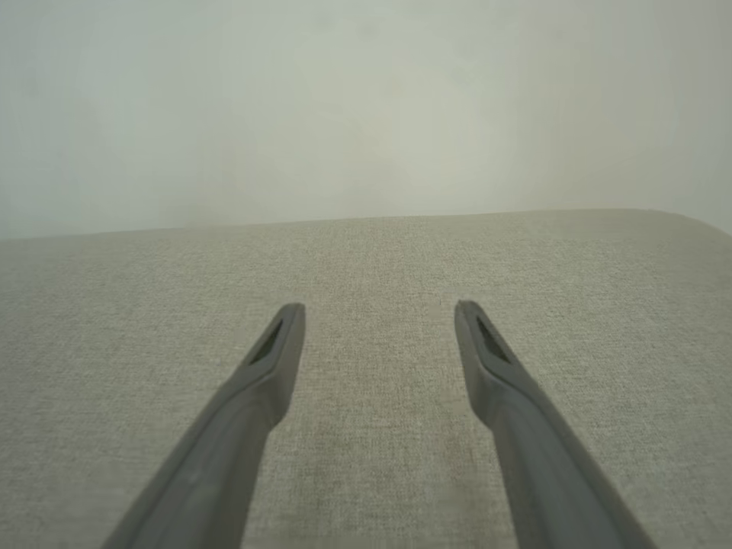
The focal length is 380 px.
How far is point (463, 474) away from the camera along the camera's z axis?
133 millimetres

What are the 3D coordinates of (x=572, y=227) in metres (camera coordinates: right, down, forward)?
(0.188, -0.043, 0.327)

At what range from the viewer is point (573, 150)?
504 millimetres

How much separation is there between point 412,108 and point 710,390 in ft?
1.454

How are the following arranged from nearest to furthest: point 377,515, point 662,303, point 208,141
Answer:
point 377,515 < point 662,303 < point 208,141

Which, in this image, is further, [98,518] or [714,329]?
[714,329]

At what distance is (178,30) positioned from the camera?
46.6 centimetres

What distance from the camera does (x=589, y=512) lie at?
4.9 centimetres

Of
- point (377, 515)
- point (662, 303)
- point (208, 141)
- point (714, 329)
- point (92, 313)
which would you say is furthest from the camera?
point (208, 141)

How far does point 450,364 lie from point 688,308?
16.1cm

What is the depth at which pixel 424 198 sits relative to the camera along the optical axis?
0.546 m

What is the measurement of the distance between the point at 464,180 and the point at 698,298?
35.4 cm

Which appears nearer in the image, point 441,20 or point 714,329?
point 714,329

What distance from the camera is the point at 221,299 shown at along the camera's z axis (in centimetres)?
24.4

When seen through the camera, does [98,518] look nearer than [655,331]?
Yes

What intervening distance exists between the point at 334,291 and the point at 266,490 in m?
0.129

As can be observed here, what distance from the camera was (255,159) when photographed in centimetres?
53.2

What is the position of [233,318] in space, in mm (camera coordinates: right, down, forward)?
(-78, 26, 224)

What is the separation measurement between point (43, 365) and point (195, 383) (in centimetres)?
9.0

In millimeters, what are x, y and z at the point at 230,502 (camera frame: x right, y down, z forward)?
(-23, 40, 62)

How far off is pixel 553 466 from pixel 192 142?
57.6 centimetres

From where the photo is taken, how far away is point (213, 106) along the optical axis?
19.80 inches

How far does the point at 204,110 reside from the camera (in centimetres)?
50.6
